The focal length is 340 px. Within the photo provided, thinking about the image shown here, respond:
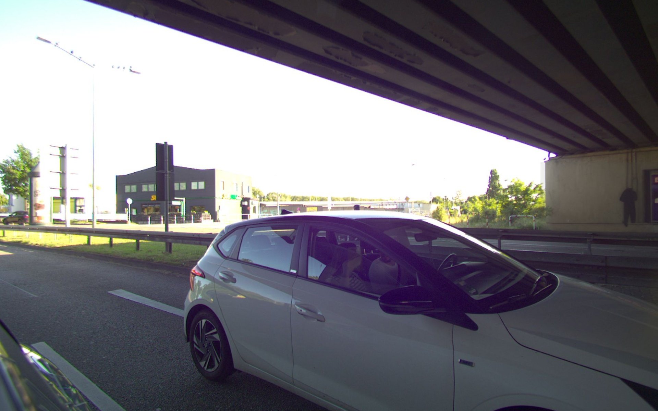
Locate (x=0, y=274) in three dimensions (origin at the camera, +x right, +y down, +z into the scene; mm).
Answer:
(-8108, 1723, 8574)

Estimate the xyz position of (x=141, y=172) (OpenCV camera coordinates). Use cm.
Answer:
(-2758, -469, 5159)

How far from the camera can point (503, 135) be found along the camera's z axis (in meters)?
16.6

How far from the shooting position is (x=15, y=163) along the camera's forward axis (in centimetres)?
4212

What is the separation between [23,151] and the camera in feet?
142

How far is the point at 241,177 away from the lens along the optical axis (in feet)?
179

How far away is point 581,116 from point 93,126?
78.3 ft

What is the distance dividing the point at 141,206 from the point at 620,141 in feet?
180

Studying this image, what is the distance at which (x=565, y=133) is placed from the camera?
16304mm

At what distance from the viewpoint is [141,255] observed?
10195mm

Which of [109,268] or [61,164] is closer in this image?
[109,268]

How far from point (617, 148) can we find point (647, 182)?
622 centimetres

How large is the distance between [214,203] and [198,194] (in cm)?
281

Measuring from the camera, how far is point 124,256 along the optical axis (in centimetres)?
1033

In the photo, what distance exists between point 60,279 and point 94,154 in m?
14.0

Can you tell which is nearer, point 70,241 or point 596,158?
point 70,241

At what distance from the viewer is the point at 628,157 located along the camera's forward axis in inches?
749

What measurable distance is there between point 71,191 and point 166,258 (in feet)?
54.4

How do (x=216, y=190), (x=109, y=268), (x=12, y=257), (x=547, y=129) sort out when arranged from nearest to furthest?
(x=109, y=268) < (x=12, y=257) < (x=547, y=129) < (x=216, y=190)

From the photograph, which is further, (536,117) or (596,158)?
(596,158)

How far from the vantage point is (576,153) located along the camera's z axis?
68.6ft

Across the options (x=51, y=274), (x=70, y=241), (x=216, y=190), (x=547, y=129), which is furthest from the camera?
(x=216, y=190)

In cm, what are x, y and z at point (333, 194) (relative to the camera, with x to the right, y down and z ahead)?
(70, -68, 2442)
